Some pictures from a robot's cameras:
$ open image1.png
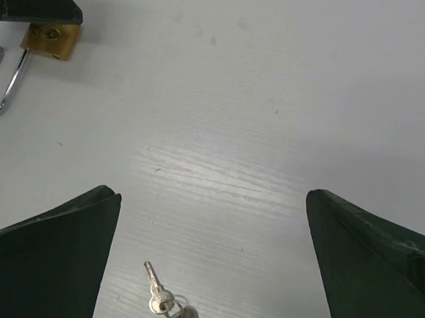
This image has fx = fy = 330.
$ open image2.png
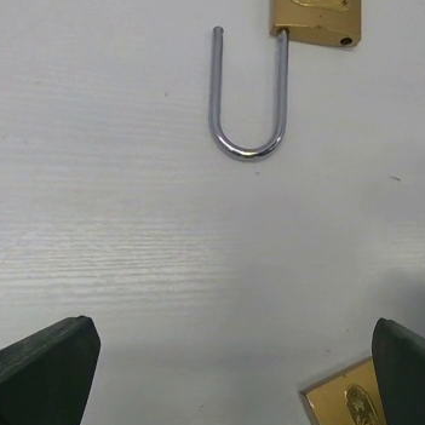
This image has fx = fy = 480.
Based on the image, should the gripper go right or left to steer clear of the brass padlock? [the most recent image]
Left
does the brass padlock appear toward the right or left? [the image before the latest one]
Left
